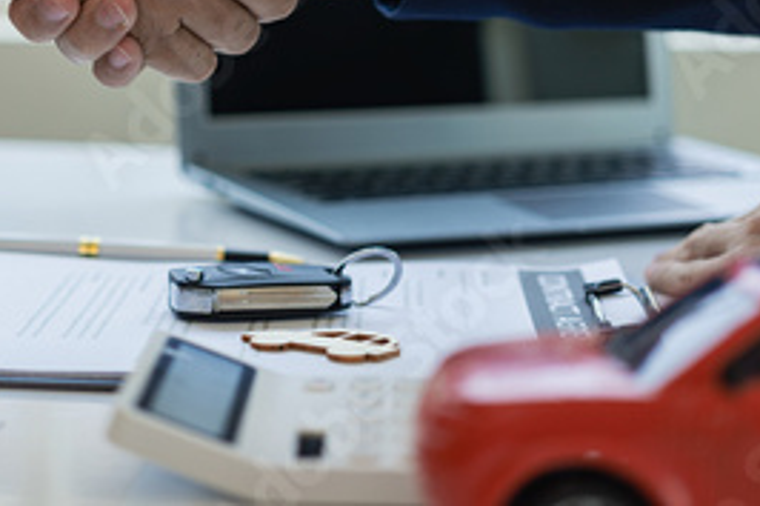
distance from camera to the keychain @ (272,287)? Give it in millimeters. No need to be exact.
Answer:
That's 870 mm.
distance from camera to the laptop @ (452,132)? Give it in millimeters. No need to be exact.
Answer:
That's 1296 mm.
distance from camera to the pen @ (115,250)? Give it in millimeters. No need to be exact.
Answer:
That's 982 mm.
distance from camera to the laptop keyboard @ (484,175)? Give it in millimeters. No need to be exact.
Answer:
That's 1220 mm.
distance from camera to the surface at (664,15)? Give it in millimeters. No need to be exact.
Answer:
That's 987 mm.
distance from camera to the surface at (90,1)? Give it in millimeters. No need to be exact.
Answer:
That's 1037 mm.
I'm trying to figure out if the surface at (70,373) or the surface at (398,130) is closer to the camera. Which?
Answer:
Closer: the surface at (70,373)
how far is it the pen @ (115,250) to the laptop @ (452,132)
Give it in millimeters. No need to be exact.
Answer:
They're about 359 mm apart.
